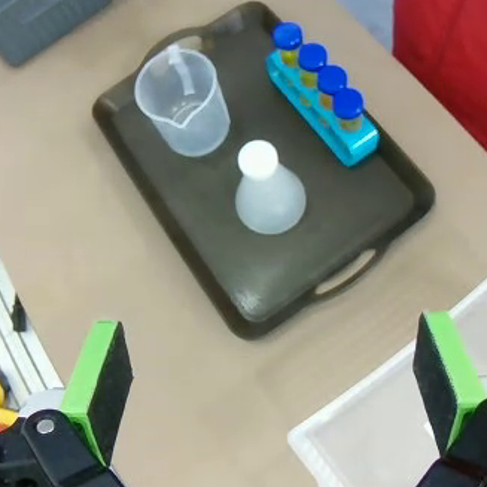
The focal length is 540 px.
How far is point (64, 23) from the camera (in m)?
0.777
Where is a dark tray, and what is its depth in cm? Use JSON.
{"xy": [261, 277], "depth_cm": 62.5}
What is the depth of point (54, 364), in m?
0.615
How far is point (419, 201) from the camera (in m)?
0.628
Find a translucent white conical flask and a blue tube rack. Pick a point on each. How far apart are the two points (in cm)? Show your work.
Translucent white conical flask: at (271, 195), depth ≈ 56.2 cm
Blue tube rack: at (355, 146), depth ≈ 61.6 cm
Difference across the image ≈ 11.1 cm
Depth difference = 61.6 - 56.2 = 5.4 cm
Distance = √(difference across the image² + depth difference²) = √(11.1² + 5.4²) = 12.3 cm
